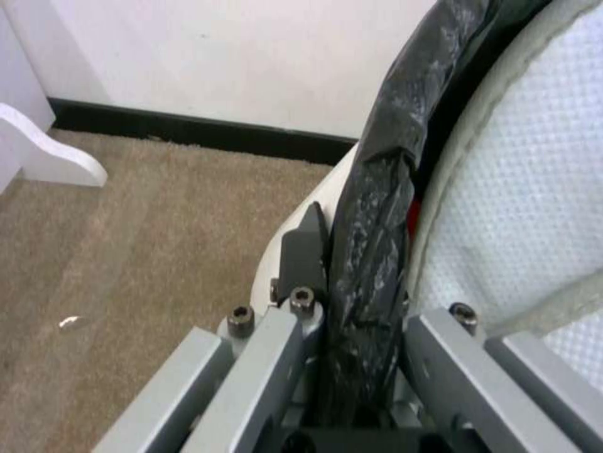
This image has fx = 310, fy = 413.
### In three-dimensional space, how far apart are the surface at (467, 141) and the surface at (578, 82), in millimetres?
37 millimetres

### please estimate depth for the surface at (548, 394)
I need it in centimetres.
7 centimetres

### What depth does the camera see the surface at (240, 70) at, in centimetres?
51 centimetres

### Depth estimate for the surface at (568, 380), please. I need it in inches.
3 inches

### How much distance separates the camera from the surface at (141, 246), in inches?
19 inches

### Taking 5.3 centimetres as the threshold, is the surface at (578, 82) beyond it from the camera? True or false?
True

